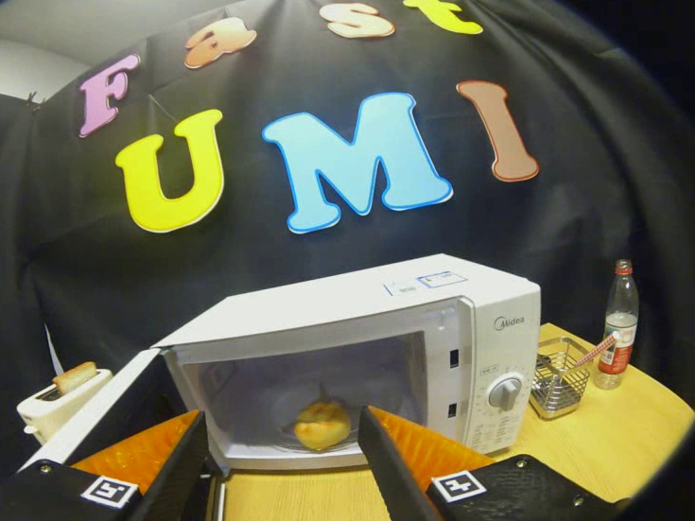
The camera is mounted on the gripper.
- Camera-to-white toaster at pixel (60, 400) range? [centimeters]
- ~26.9 centimeters
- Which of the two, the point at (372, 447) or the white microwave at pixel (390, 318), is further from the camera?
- the white microwave at pixel (390, 318)
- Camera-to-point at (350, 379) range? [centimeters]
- ~45.2 centimeters
